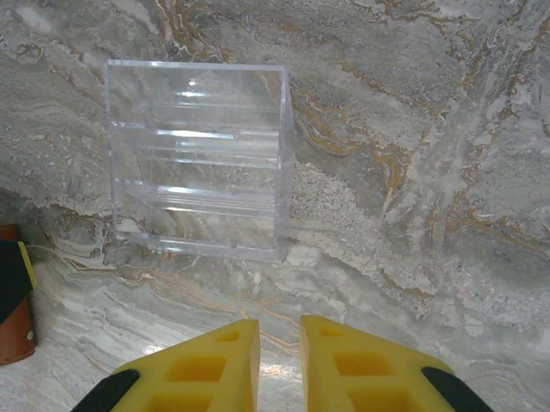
### Is pixel (398,304) out past 7 inches from the camera?
yes

### How far apart, point to point, are pixel (142,44) and pixel (41,47)? I need it in inches. Just the number.
3.3

### What distance is pixel (334,269) from the camera at? I need it in inches. Just the number.
9.3

### Quick one: depth of pixel (98,267)? I need it in inches. Just the number.
10.3

### Taking 4 inches as the threshold, is pixel (392,157) beyond it from the camera?
yes

### Tell me how far into the scene pixel (41,47) sits, measured from the camera. I need it in inches. Just the number.
10.1

### Tell me the distance from the camera to pixel (142,44). I need it in inches. Just the number.
9.7

